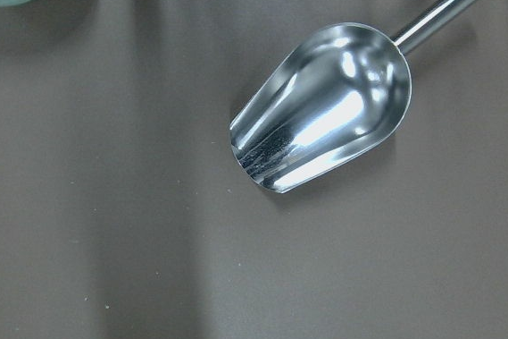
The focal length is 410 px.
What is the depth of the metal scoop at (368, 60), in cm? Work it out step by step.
Real span ≈ 8.0 cm
Opposite edges: (338, 24), (407, 107)
Span in pixels = √((407 − 338)² + (107 − 24)²) = 108 px
Distance from the camera = focal length × real span / span in pixels = 410 × 8.0 / 108 = 30.4 cm
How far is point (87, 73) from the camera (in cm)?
35.1
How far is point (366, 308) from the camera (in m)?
0.345
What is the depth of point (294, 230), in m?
0.347
